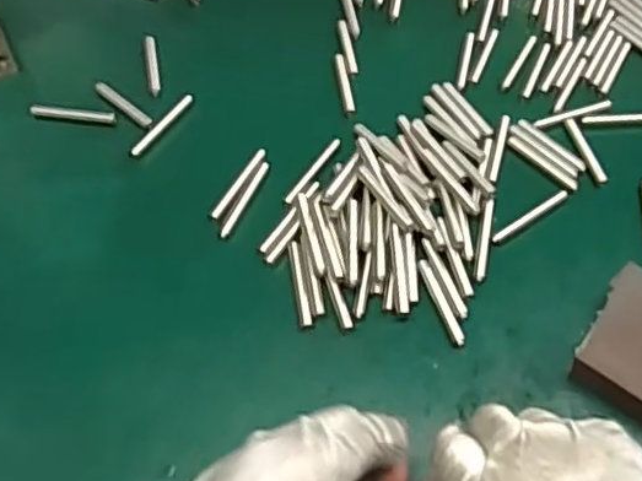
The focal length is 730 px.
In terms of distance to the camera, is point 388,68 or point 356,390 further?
point 388,68

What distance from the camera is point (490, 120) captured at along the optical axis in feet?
1.603

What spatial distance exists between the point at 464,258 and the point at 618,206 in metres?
0.107

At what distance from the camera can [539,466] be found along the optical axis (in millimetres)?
280

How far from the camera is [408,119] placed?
49.8 cm

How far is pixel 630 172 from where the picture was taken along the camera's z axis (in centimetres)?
44.6

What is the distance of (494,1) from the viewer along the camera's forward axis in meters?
0.558

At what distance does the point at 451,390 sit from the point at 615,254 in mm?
133

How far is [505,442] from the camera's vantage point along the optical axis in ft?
0.960

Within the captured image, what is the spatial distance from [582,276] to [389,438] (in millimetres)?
171

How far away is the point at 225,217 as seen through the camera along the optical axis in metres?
0.480

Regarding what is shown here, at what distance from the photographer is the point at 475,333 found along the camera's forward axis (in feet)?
1.325

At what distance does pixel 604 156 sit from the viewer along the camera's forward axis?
1.499 ft

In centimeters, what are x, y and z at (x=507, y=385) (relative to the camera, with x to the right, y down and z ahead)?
(10.1, 7.9, 38.5)

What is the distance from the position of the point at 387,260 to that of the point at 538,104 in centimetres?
16.6

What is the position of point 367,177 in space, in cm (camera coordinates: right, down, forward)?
(3.1, -4.0, 46.5)

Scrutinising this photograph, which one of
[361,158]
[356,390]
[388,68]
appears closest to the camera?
[356,390]

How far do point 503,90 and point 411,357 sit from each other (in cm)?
21.4

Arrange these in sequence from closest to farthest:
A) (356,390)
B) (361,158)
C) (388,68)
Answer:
(356,390), (361,158), (388,68)

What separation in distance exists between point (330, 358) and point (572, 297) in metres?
0.142

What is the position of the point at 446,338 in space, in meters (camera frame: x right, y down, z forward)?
(0.071, 0.055, 0.407)

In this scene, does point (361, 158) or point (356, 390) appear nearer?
point (356, 390)
